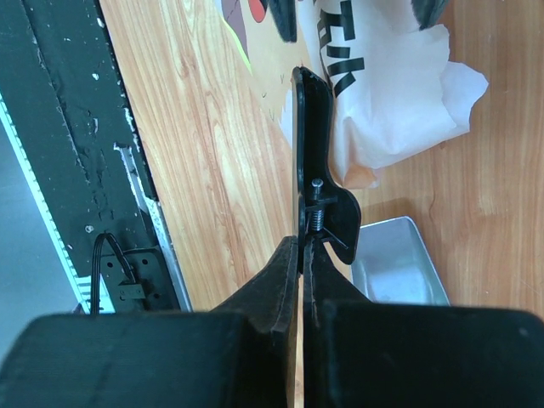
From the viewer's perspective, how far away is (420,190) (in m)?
0.303

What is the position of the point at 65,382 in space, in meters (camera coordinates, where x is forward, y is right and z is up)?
(0.032, -0.017, -0.015)

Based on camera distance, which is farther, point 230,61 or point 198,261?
point 198,261

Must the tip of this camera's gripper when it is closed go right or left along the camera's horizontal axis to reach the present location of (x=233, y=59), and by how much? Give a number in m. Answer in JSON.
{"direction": "left", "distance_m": 0.037}

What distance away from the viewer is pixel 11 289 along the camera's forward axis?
435 millimetres

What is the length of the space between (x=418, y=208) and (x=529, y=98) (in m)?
0.119

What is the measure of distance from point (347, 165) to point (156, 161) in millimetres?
252

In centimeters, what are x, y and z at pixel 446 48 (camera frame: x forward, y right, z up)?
(11.6, 5.8, 5.2)

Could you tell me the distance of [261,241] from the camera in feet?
1.157

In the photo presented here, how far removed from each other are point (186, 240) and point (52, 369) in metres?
0.344

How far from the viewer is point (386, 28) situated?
4.44 inches

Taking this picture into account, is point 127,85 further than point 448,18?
Yes

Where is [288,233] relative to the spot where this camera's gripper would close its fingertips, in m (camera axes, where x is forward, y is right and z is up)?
(0.194, 0.011, -0.010)

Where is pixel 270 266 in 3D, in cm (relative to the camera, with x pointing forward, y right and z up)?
(10.8, 0.0, -1.8)

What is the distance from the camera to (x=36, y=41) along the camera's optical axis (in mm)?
325

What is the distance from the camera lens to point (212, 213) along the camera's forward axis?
0.353 meters

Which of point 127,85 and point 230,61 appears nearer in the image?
point 230,61

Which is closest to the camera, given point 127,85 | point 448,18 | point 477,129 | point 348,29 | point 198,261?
point 348,29

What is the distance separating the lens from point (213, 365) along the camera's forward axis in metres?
0.032

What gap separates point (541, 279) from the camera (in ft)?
1.006

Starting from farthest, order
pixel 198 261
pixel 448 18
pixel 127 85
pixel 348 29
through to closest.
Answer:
pixel 198 261, pixel 127 85, pixel 448 18, pixel 348 29

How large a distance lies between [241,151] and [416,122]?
8.71 inches

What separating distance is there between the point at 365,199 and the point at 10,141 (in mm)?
339

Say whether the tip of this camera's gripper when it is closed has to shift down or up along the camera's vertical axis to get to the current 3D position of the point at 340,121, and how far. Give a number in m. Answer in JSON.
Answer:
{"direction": "up", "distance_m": 0.045}

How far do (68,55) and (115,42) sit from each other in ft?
0.149

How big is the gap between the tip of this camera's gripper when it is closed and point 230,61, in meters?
0.205

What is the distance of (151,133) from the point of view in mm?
337
